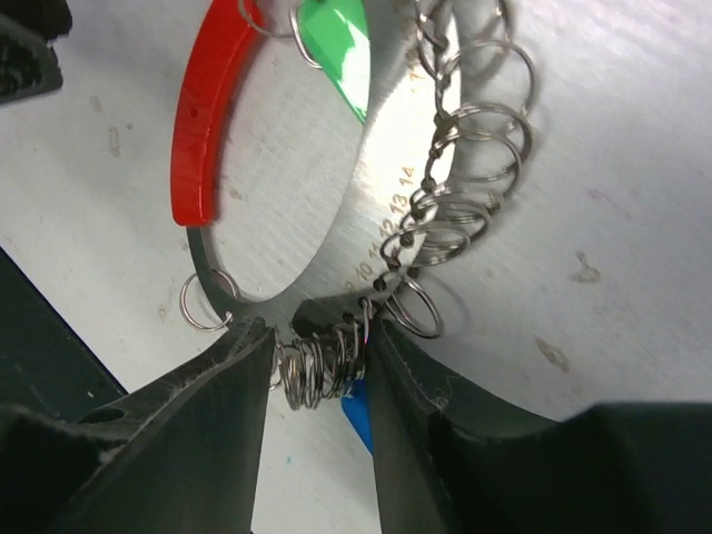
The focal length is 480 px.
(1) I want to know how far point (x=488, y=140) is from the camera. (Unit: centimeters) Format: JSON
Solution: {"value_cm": 12.1}
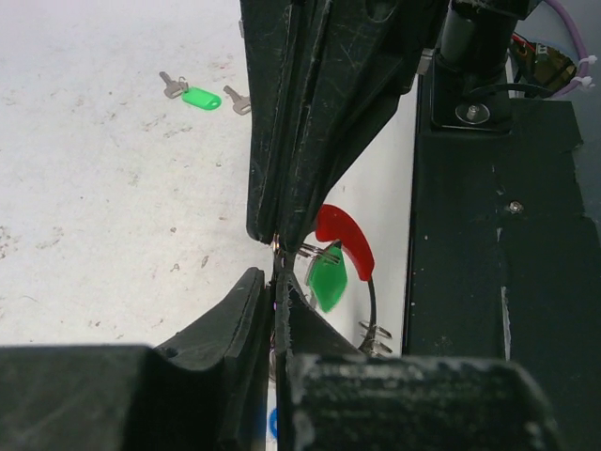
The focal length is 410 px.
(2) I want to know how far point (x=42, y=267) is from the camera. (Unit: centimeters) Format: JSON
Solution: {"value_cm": 33.2}
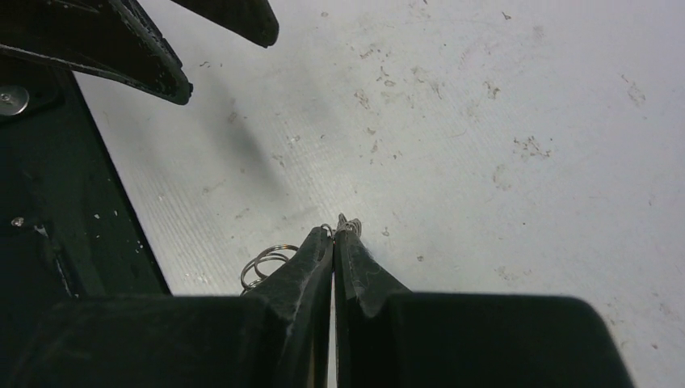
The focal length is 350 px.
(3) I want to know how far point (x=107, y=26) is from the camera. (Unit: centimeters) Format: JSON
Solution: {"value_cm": 12.0}
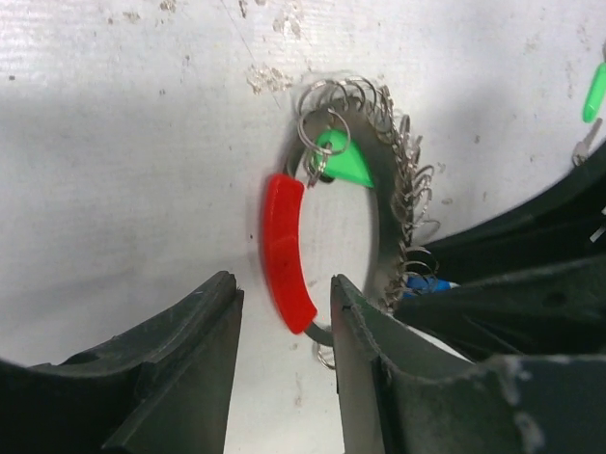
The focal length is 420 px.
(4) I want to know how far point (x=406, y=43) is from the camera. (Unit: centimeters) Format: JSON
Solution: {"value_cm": 21.3}
